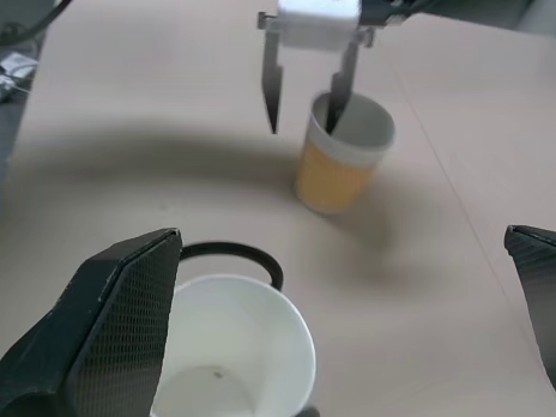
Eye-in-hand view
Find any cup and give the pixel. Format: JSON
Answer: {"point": [340, 157]}
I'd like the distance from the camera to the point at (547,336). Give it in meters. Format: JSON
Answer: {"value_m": 0.084}
